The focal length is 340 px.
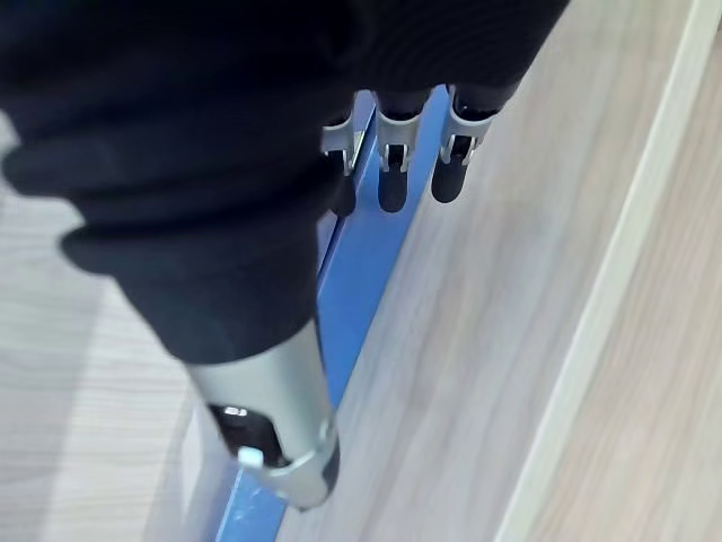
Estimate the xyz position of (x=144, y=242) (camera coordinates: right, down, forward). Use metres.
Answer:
(-0.030, -0.006, 0.051)

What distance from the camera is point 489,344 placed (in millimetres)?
141

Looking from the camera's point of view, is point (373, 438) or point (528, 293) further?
point (373, 438)

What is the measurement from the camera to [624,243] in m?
0.117

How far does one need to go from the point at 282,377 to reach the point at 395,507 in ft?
0.414

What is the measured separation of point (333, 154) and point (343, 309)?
0.090m

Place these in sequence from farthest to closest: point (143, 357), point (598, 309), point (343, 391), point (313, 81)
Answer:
point (143, 357) → point (343, 391) → point (598, 309) → point (313, 81)

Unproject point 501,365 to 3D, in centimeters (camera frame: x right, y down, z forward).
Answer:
(6.1, 3.2, 13.6)

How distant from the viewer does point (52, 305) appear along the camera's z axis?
1.089ft

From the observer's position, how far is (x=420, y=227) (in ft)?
0.583

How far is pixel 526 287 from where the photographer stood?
0.134 m

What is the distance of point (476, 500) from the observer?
133 millimetres

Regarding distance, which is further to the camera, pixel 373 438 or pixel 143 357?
pixel 143 357

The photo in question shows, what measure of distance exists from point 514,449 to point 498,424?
10 millimetres

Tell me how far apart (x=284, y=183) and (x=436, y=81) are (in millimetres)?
41

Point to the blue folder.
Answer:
(361,283)

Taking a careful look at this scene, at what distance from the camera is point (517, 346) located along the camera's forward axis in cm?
13.3

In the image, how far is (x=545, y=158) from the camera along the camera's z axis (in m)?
0.136
